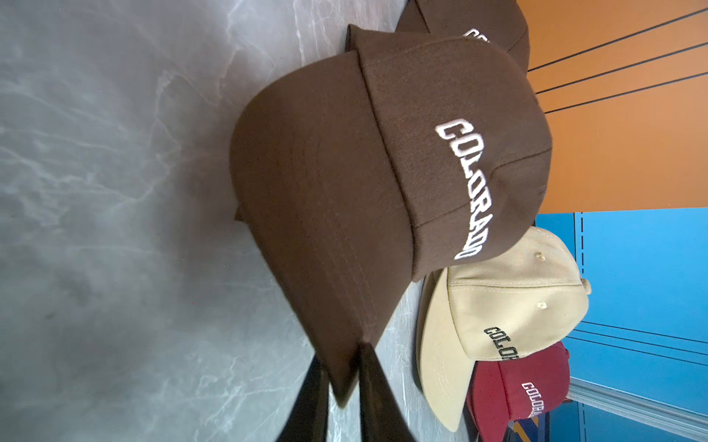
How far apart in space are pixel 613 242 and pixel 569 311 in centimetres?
39.3

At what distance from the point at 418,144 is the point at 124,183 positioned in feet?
0.421

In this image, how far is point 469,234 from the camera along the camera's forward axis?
0.139 m

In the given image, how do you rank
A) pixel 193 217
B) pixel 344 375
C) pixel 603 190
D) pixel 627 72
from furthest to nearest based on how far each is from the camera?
pixel 603 190, pixel 627 72, pixel 193 217, pixel 344 375

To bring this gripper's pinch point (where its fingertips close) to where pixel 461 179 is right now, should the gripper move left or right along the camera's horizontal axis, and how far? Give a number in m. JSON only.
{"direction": "right", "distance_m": 0.060}

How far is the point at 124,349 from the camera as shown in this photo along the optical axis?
0.312 ft

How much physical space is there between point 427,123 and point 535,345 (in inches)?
10.81

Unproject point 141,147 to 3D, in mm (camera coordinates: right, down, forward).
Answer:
(-83, -26, 101)

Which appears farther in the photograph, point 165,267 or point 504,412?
point 504,412

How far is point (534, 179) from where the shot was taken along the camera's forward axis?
0.482ft

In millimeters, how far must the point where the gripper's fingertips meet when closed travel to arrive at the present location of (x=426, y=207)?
73

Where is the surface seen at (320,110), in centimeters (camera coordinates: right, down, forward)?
(-1.2, -4.5, 11.4)

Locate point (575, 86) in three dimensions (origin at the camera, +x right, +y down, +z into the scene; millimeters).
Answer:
(367, -195, 396)

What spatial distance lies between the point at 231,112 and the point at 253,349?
0.117 metres

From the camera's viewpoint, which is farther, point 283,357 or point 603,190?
point 603,190

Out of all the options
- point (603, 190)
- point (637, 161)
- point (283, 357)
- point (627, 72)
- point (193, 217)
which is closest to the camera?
point (193, 217)

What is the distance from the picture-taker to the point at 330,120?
113 mm

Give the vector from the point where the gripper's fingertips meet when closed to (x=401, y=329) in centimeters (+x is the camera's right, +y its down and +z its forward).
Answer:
(5.4, 5.5, 15.1)

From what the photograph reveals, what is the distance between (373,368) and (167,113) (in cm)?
12.6

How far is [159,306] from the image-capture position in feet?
0.338

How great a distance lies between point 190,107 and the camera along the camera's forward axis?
114 millimetres

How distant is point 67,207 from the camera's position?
8.5 cm

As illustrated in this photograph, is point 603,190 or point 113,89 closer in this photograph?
point 113,89

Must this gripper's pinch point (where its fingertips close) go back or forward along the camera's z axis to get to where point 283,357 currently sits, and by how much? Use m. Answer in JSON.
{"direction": "forward", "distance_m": 0.049}

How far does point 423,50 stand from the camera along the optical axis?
0.132 meters

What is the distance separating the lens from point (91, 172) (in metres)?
0.090

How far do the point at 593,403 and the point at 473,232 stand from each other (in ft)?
3.219
